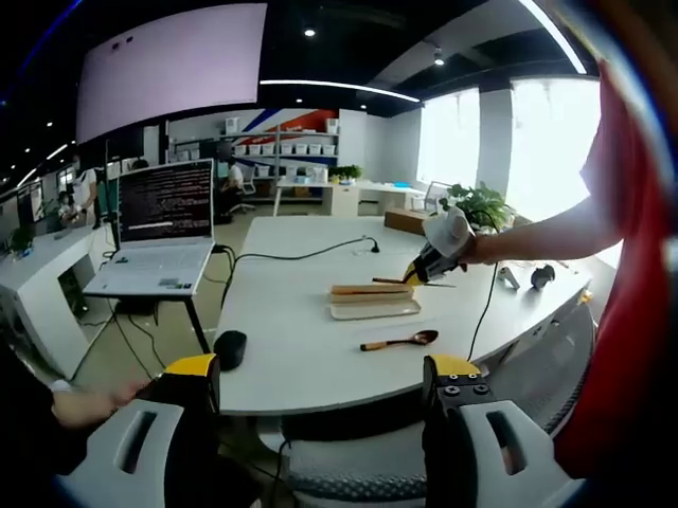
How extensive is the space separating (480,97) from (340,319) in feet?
13.002

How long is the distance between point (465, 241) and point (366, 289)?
1.125 ft

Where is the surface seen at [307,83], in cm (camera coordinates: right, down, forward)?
(-42.9, -311.2, 315.4)

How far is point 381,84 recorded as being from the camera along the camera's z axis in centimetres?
353.5

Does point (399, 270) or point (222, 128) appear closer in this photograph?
point (399, 270)

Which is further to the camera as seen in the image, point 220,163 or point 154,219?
point 220,163

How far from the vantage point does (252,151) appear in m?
4.390

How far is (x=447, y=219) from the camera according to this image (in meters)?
0.311

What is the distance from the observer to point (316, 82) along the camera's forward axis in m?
3.153

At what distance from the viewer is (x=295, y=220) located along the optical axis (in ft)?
4.203

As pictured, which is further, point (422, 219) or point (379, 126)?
point (379, 126)

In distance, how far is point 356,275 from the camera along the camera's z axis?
28.57 inches

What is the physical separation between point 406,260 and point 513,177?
9.019 feet

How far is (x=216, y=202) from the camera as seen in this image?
3.956 m

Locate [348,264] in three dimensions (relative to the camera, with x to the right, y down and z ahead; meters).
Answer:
(0.058, 0.030, 0.799)

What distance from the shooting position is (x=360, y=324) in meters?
0.507

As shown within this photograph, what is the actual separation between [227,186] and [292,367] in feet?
14.567

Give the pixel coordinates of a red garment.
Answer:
(625,318)
